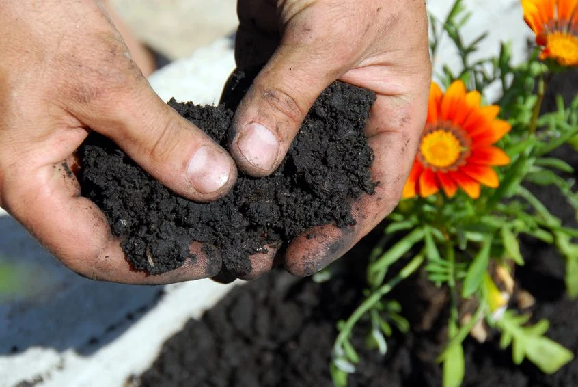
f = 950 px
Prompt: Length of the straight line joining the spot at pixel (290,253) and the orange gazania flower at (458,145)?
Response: 129 millimetres

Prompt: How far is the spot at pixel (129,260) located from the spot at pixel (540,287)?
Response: 313 millimetres

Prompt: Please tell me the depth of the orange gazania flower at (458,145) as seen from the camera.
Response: 541 millimetres

